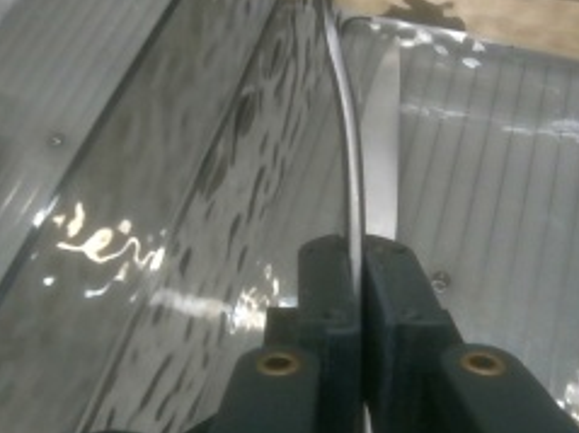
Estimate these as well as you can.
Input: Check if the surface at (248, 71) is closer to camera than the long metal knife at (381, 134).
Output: Yep.
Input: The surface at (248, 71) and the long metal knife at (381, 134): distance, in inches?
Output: 4 inches.
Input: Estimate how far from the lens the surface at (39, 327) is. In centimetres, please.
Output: 16 centimetres.
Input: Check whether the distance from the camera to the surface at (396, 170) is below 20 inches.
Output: Yep.
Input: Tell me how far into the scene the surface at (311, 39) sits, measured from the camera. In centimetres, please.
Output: 22 centimetres.
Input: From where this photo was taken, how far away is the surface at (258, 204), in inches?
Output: 8 inches.
